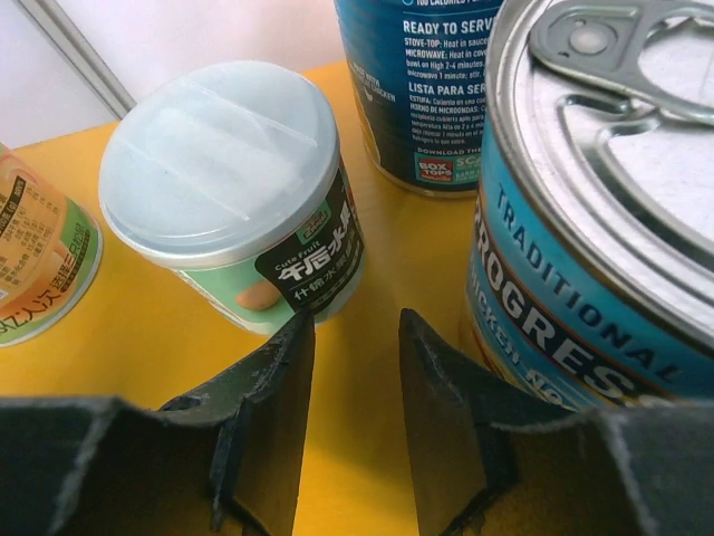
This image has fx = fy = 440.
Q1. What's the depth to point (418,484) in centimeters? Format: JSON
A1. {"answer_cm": 9.8}

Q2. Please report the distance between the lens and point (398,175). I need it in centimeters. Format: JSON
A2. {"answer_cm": 17.8}

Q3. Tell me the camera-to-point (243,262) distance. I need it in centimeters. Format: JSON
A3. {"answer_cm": 11.0}

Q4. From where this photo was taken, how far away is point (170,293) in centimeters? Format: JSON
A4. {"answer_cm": 18.0}

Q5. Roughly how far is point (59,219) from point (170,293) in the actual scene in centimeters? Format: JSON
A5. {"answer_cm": 5.3}

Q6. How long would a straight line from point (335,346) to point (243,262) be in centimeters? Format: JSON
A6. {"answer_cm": 6.1}

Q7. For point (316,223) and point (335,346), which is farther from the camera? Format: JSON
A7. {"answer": "point (335,346)"}

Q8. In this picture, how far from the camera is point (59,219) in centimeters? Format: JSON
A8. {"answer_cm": 17.5}

